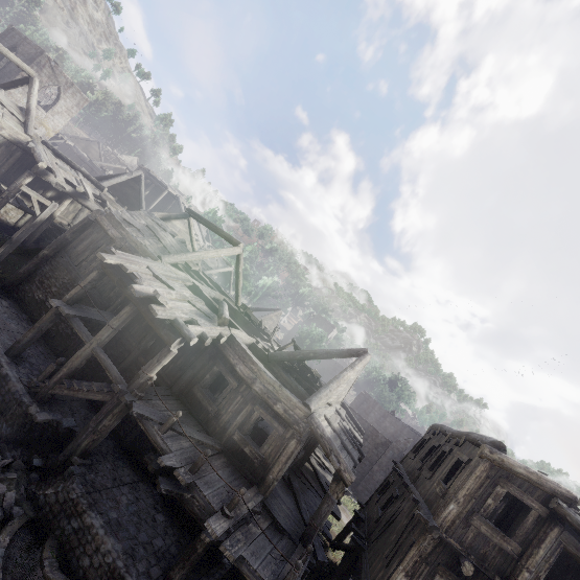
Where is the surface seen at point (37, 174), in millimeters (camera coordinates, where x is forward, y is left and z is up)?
(19314, 13932, 6408)

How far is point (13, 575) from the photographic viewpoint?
824cm

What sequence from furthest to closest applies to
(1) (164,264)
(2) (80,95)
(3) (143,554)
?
(2) (80,95) > (1) (164,264) > (3) (143,554)

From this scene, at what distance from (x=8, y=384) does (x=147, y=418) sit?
5.10m

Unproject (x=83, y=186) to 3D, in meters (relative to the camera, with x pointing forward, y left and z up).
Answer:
(21.60, 12.83, 6.44)

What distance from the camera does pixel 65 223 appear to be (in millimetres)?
23813

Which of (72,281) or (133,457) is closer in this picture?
(133,457)

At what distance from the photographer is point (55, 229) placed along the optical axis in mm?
23425

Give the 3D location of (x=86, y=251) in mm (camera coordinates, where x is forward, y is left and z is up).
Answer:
(16457, 9636, 1827)

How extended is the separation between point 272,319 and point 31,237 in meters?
25.1

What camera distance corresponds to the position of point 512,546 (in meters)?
8.51

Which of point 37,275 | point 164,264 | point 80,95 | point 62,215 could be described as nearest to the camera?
point 164,264

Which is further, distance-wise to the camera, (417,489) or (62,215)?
(62,215)

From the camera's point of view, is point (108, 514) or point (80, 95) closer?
point (108, 514)

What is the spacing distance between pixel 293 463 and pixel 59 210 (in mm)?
19823

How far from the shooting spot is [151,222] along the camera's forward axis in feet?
59.5

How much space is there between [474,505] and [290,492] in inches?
268

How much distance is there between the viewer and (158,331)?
11534 mm

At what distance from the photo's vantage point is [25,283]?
1663cm

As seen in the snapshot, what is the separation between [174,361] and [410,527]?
393 inches

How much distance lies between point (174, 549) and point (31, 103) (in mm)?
24926

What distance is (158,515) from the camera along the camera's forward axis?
36.2 ft

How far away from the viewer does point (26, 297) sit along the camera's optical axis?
1639 cm
